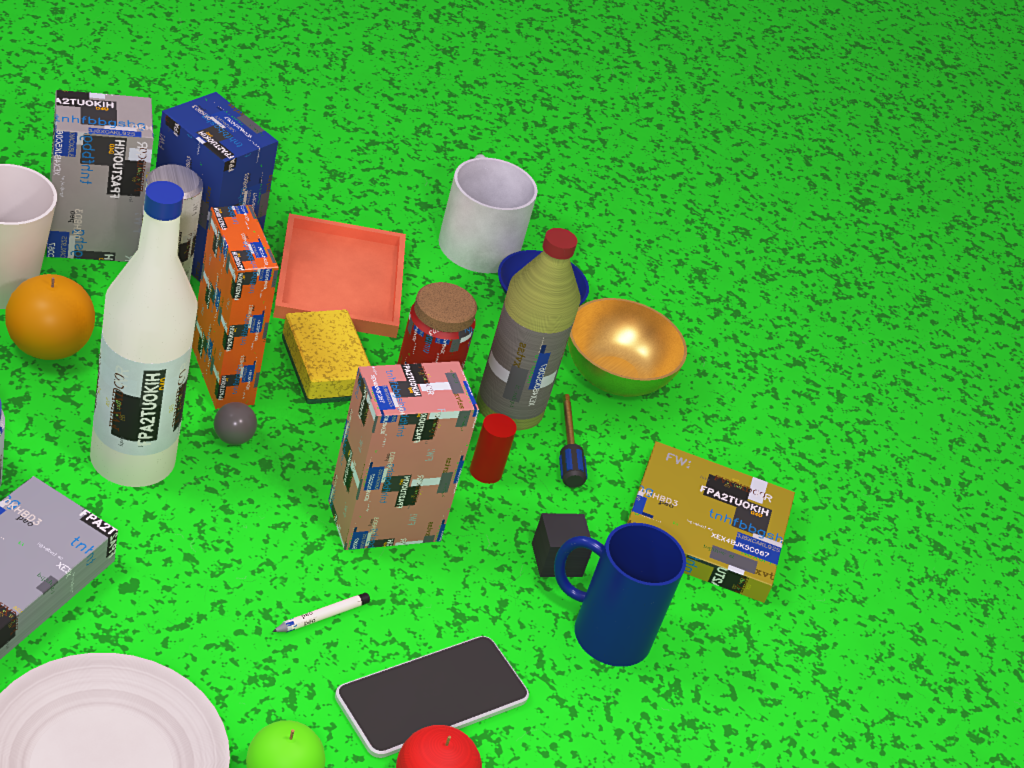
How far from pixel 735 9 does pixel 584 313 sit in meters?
0.801

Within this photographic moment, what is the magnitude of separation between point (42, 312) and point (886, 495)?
842mm

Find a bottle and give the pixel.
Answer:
(145, 352)

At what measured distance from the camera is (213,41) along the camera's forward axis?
2.168 metres

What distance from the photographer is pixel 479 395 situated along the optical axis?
1797 mm

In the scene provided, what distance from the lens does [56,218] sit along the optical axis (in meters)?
1.792

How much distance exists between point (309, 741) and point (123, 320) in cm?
37.8

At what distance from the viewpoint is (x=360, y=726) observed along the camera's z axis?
1480 millimetres

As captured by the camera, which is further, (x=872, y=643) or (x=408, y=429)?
(x=872, y=643)

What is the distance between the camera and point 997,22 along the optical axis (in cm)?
265.3

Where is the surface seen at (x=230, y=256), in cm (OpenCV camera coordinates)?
(-24.9, -11.3, 162.2)

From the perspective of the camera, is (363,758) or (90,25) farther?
(90,25)

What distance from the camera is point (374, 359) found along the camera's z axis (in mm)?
1820

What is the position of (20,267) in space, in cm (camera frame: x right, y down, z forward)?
(-46.2, -10.9, 171.9)

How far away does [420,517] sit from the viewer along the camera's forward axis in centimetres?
162.6

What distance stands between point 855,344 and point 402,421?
67.8cm

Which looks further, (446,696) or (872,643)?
(872,643)

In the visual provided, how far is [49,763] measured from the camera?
1.395 meters

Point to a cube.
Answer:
[555, 537]
